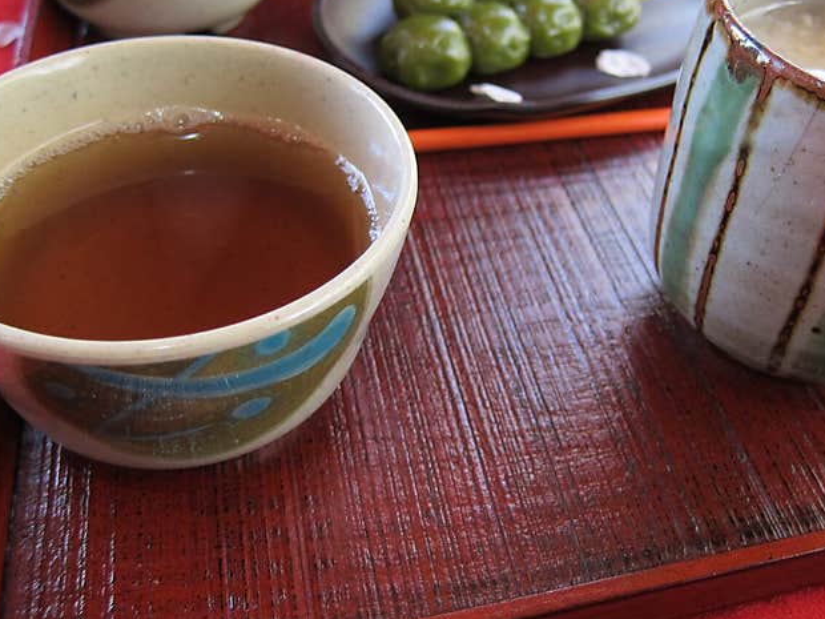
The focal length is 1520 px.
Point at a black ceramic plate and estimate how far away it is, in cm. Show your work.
Position in the image: (534, 80)
Edges: (318, 28), (693, 20)
Apparent span = √((693 − 318)² + (28 − 20)²) = 375 px
True span ≈ 13.6 cm
Distance = focal length × true span ÷ apparent span = 1520 × 13.6 ÷ 375 = 55.1 cm
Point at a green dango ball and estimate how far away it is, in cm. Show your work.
Position in the image: (425, 52)
Edges: (379, 51), (471, 53)
Apparent span = √((471 − 379)² + (53 − 51)²) = 92 px
True span ≈ 3.1 cm
Distance = focal length × true span ÷ apparent span = 1520 × 3.1 ÷ 92 = 51.2 cm
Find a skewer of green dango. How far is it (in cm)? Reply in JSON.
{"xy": [536, 9], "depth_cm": 54.4}
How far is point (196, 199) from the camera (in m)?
0.428
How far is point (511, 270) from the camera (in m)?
0.458
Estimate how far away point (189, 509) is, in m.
0.389
